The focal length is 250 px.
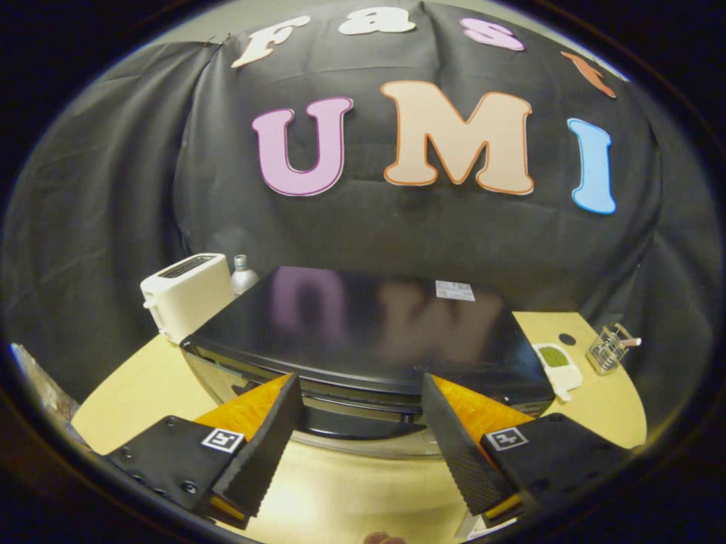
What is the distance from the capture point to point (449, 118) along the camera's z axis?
44.5 centimetres

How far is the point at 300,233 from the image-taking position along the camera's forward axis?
673 mm

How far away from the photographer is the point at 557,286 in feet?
1.84

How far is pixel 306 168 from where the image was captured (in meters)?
0.58

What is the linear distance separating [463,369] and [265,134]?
0.74 meters

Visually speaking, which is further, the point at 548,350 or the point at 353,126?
the point at 353,126

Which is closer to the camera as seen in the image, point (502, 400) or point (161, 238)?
point (502, 400)

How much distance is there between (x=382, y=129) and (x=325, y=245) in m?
0.38

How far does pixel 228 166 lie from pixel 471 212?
27.99 inches

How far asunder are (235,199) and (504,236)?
0.77 metres

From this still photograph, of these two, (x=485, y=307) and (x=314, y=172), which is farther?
(x=314, y=172)

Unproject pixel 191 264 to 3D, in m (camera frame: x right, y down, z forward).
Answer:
(-0.427, -0.028, 0.513)

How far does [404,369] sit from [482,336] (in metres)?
0.09

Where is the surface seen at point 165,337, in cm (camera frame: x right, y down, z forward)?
(-44.9, 16.3, 41.1)

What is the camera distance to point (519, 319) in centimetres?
54.5

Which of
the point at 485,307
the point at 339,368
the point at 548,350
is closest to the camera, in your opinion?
the point at 339,368

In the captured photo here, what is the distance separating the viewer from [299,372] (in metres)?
0.17

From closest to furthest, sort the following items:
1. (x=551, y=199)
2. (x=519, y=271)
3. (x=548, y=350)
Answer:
1. (x=548, y=350)
2. (x=551, y=199)
3. (x=519, y=271)

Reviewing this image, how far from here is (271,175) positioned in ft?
2.00

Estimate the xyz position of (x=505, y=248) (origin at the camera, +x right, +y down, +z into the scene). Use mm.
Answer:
(364, -74, 560)

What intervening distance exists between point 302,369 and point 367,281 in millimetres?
176

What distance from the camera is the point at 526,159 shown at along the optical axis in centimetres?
44.3

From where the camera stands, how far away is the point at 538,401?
0.414 ft
